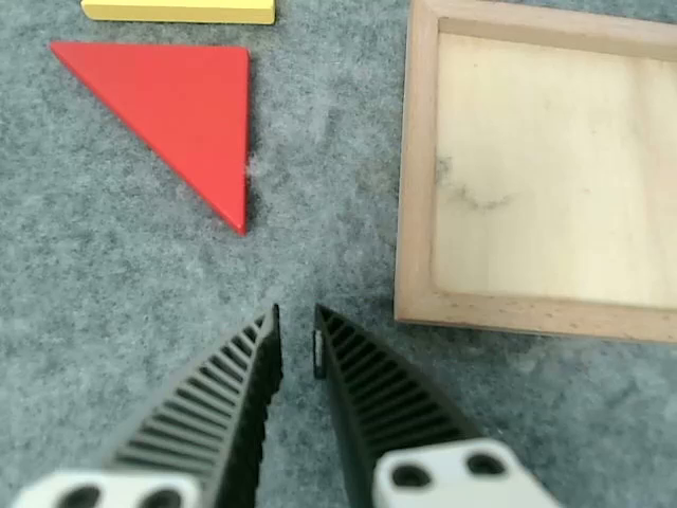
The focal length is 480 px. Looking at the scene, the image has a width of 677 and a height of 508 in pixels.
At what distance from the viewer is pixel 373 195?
166mm

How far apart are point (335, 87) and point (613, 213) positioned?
107 mm

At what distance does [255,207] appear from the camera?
6.47 inches

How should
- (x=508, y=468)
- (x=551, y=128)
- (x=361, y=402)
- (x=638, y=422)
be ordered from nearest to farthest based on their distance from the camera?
1. (x=508, y=468)
2. (x=361, y=402)
3. (x=638, y=422)
4. (x=551, y=128)

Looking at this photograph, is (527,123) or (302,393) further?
(527,123)

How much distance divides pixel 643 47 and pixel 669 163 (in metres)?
0.049

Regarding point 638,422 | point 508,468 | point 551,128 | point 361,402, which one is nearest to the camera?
point 508,468

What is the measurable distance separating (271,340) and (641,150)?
0.486 ft

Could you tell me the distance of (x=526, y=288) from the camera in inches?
6.16

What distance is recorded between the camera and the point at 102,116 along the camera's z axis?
0.173 m

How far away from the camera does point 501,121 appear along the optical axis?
17.4 centimetres

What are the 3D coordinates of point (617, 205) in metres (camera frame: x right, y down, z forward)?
(0.096, -0.018, 0.165)

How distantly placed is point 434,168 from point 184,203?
0.086 m

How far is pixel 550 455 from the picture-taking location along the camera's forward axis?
0.145 meters

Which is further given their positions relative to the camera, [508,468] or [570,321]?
[570,321]

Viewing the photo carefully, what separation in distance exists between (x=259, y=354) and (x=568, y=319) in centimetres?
9.8

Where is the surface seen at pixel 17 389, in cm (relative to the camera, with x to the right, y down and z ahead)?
(-9.8, 4.1, 14.7)

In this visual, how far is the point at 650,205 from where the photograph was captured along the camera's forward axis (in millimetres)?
164

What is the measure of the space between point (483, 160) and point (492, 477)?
12.2 centimetres

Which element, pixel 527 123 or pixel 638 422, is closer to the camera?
pixel 638 422

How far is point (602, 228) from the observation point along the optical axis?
0.162 meters

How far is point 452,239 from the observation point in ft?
0.527

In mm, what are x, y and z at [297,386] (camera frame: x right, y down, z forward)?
(-12, 40, 149)
